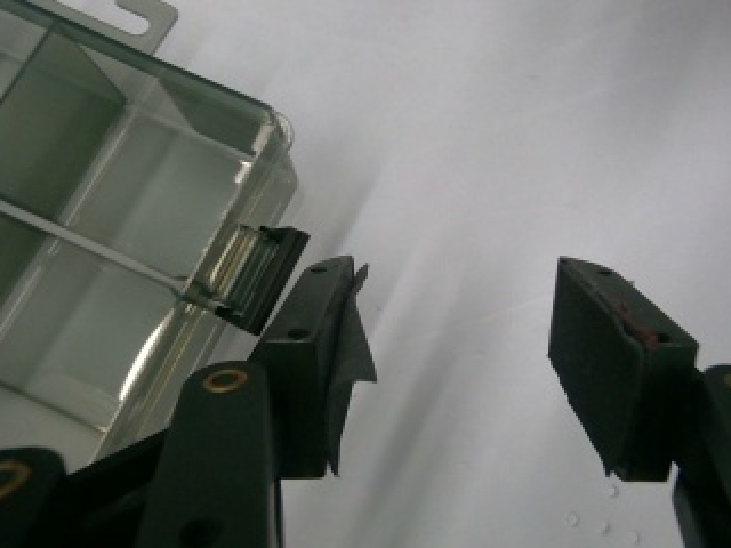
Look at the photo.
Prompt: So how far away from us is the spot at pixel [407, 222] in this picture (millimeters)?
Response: 163

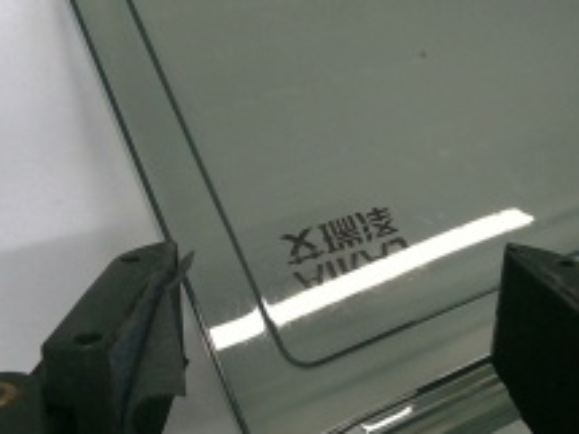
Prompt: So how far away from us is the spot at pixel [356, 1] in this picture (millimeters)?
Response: 154

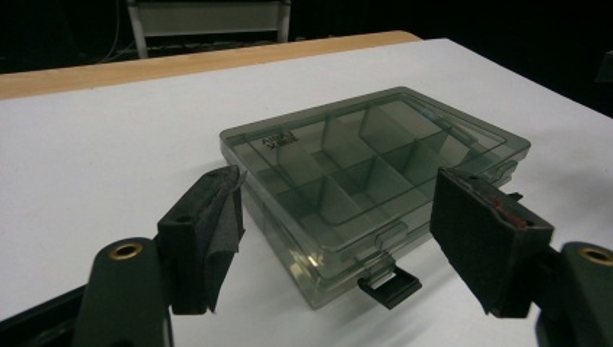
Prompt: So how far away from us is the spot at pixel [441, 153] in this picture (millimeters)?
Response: 303

